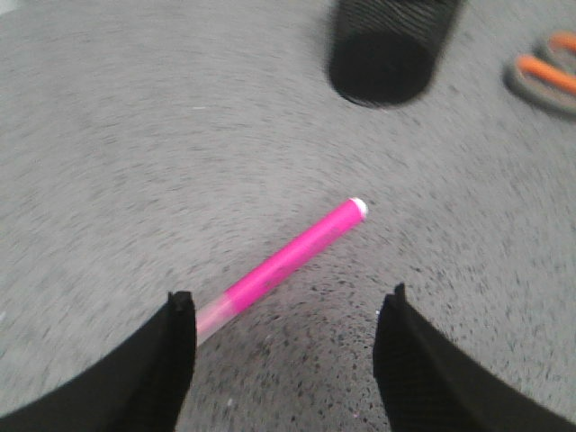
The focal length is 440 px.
Is the distance from the camera to the spot at pixel <455, 208> greater than the distance to the spot at pixel <130, 124>? True or false?
Answer: false
So how much further back is the spot at pixel <469, 35> than the spot at pixel <531, 119>, then? Roughly is fine.
Answer: 5 centimeters
between the spot at pixel <255, 349> and the spot at pixel <437, 172> which is further from camera
Answer: the spot at pixel <437, 172>
Tell me how far it is between the spot at pixel <255, 349> and the spot at pixel <455, 208>. Roughly is fine.
Answer: 15 centimeters
I'd like the distance from the camera to the spot at pixel <271, 128>. Roughly is fine.
Answer: 32 centimeters
Distance, the spot at pixel <437, 172> to the spot at pixel <130, 124>? Roughly is fine.
Answer: 22 centimeters
Any idea how far the spot at pixel <271, 128> is from the spot at pixel <469, 35>? Roughly is fine.
Answer: 18 centimeters
